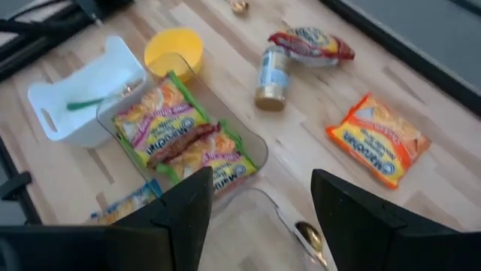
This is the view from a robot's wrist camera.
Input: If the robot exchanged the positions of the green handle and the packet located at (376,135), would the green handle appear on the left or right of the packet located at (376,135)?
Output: right
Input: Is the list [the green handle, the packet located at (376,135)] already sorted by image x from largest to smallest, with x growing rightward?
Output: no
